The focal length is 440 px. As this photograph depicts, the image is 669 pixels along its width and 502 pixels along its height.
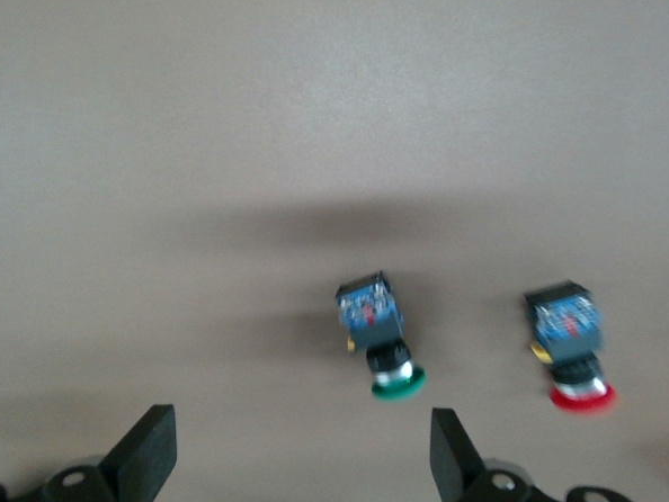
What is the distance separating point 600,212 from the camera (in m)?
0.274

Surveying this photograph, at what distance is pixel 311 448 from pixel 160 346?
0.139 meters

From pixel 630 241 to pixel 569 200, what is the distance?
4.8 centimetres

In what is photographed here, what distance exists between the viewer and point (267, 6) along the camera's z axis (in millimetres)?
266

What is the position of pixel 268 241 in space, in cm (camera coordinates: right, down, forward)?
(-4.5, -0.6, 29.8)

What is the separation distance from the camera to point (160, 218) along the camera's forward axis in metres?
0.302

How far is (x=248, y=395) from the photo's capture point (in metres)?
0.326

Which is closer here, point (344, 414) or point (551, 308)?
point (551, 308)

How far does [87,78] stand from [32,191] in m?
0.090

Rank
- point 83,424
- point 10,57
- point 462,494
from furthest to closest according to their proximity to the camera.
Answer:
point 83,424 → point 10,57 → point 462,494

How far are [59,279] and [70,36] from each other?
167 millimetres

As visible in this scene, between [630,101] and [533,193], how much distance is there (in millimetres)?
75

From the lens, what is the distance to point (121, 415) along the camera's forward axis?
0.340 m

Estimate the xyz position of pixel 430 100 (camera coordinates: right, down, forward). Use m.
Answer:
(0.059, -0.092, 0.269)

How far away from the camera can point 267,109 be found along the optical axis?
27.9cm

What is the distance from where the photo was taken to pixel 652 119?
0.852 ft

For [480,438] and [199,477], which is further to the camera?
[199,477]

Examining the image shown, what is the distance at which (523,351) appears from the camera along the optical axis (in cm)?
29.9

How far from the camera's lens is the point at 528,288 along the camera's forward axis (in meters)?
0.289

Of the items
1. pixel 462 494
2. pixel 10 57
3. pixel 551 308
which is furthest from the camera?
pixel 10 57

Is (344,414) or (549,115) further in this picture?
(344,414)

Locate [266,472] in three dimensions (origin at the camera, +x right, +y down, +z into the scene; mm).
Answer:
(-54, 175, 340)

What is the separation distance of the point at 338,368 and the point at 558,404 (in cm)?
14.9
